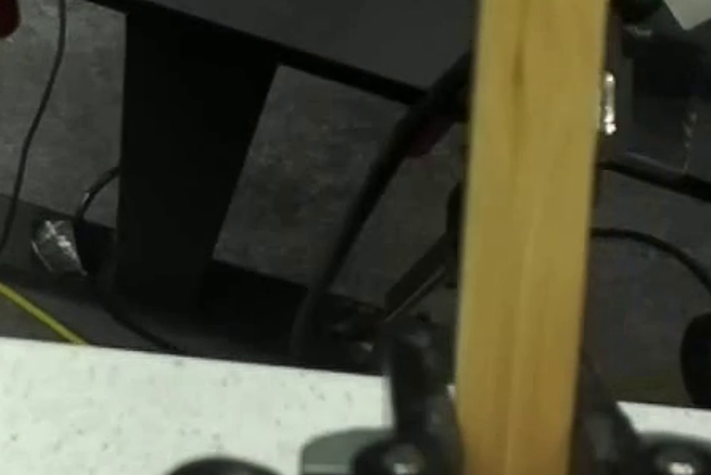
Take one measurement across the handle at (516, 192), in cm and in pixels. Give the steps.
Real span ≈ 1.4 cm
Edge pixels: (465, 189), (592, 198)
Apparent span = sqrt((592 - 465)^2 + (198 - 189)^2) = 127 px
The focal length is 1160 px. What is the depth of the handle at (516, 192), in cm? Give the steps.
Depth = focal length * real span / apparent span = 1160 * 1.4 / 127 = 12.8 cm
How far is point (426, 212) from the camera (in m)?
1.205
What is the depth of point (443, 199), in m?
1.210
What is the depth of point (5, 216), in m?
1.092
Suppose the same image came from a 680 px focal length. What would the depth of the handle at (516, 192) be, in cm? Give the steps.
Depth = focal length * real span / apparent span = 680 * 1.4 / 127 = 7.5 cm
